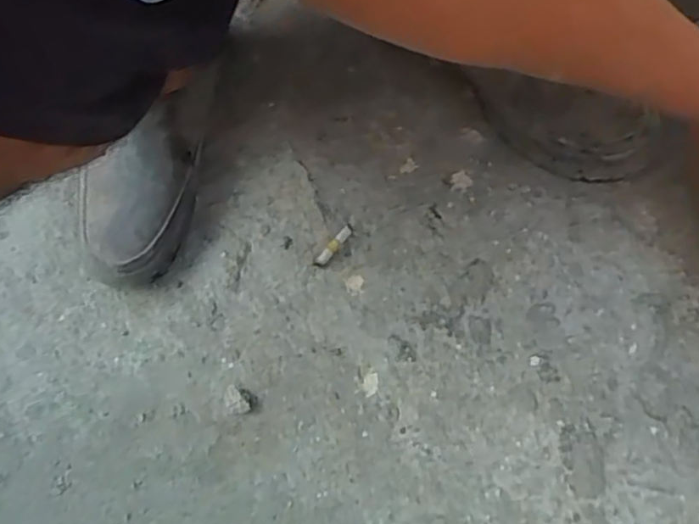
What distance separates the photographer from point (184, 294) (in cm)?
55.6

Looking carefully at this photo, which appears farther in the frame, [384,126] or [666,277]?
[384,126]

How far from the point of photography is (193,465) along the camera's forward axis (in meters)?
0.50

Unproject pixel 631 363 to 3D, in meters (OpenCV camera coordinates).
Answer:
(0.196, 0.070, 0.474)

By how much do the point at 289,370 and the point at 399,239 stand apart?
13.4 centimetres

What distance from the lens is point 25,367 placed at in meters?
0.54

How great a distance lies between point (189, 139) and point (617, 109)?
0.33m

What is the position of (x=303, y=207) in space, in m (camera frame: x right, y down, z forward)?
(-0.039, -0.046, 0.554)

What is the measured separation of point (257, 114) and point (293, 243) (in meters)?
0.14

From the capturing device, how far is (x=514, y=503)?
0.47 meters

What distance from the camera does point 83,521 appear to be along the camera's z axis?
1.585ft

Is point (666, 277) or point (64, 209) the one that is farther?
point (64, 209)

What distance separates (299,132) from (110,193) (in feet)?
0.55

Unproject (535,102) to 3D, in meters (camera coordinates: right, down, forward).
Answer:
(0.139, -0.120, 0.504)

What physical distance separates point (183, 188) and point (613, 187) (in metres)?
0.34

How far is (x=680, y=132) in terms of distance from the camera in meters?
0.51

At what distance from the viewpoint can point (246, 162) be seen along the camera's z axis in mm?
579

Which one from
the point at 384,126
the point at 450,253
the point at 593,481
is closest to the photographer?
the point at 593,481

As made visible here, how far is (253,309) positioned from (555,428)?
24.6 centimetres

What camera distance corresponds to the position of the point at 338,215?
542 mm

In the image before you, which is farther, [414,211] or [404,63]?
[404,63]

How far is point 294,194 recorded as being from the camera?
557mm

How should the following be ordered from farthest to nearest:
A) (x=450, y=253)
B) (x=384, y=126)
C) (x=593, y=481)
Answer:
(x=384, y=126), (x=450, y=253), (x=593, y=481)
